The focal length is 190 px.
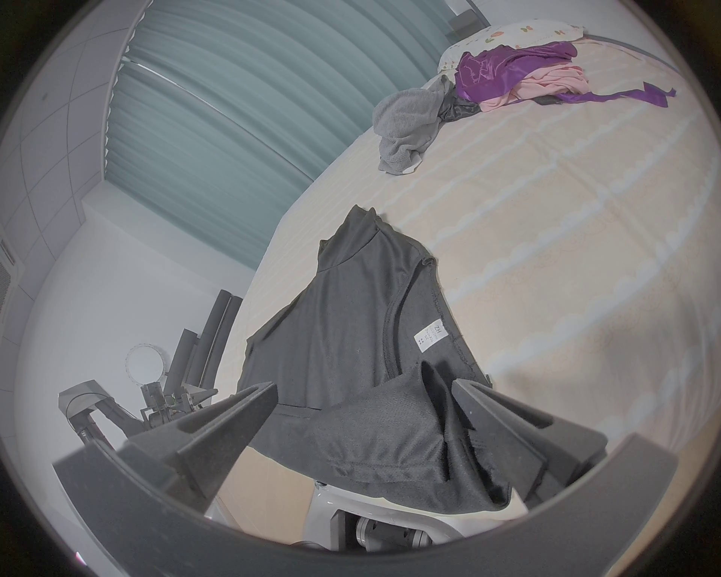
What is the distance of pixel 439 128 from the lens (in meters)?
0.353

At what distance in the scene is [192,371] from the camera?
1.566 m

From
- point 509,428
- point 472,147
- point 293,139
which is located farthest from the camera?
point 293,139

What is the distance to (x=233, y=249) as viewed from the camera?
2.230 meters

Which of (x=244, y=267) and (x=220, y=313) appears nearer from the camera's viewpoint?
(x=220, y=313)

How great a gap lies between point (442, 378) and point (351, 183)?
1.970ft

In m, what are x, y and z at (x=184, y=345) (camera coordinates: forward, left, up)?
(1.624, 1.911, -0.616)

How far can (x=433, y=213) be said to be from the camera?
249 mm

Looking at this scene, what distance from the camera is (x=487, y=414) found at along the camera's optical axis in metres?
0.058

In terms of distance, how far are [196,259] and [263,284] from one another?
6.686 ft

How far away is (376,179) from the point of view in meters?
0.442

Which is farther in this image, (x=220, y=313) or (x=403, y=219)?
(x=220, y=313)

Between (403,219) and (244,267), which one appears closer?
(403,219)

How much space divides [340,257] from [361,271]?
82 millimetres

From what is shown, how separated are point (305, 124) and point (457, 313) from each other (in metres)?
1.667

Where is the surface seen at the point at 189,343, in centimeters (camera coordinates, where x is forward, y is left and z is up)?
(166.6, 188.5, -60.1)

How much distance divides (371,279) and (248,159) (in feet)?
6.006

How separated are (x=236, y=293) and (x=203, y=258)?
0.630m

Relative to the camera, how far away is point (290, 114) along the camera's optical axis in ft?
3.561

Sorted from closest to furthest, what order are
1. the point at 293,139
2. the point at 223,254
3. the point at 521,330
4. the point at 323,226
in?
the point at 521,330
the point at 323,226
the point at 293,139
the point at 223,254

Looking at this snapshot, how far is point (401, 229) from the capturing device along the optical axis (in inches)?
11.07

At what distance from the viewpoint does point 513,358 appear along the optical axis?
0.383 feet

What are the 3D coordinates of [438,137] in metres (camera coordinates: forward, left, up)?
(0.340, -0.168, 0.326)
